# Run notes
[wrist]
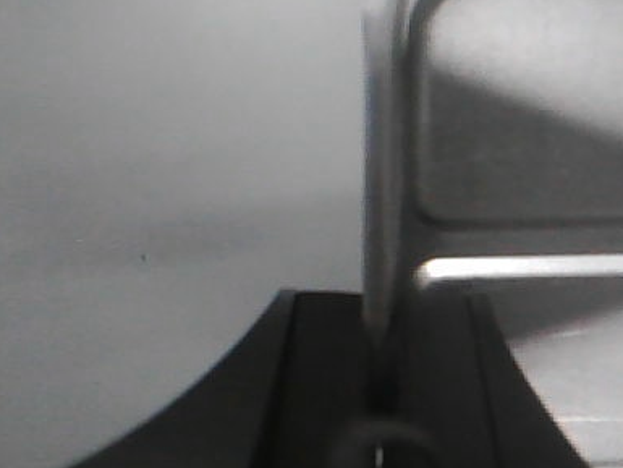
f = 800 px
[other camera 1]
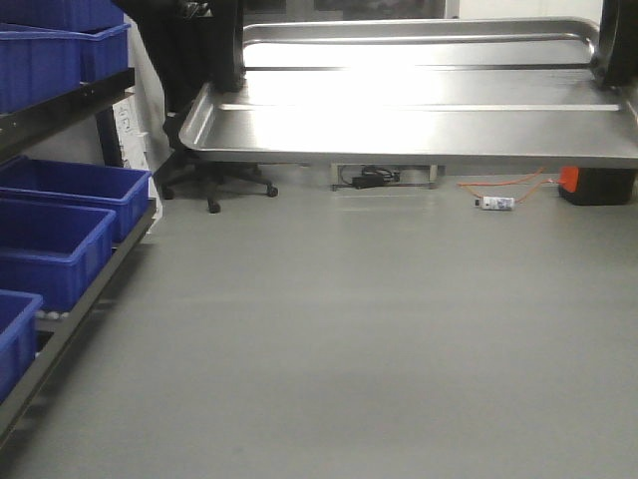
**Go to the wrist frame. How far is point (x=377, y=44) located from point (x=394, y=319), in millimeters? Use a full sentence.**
Measured point to point, point (x=377, y=44) and point (x=394, y=319) are 57 mm apart.

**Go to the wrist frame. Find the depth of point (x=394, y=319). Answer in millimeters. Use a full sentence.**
Point (x=394, y=319) lies at roughly 111 mm from the camera.

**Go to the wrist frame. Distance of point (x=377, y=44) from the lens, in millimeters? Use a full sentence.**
The range from the camera to point (x=377, y=44) is 144 mm.

